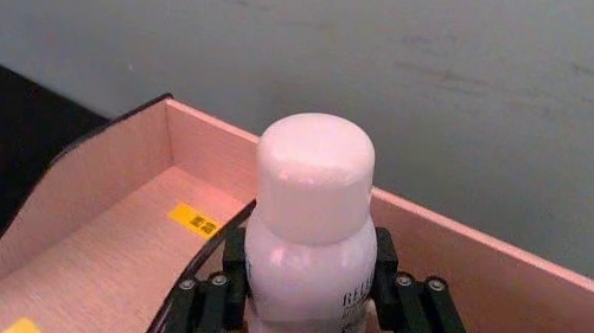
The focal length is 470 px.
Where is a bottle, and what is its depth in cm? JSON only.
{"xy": [308, 235], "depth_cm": 12.8}
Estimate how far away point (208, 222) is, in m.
0.288
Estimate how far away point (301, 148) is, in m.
0.127
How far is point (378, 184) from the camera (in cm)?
35.7
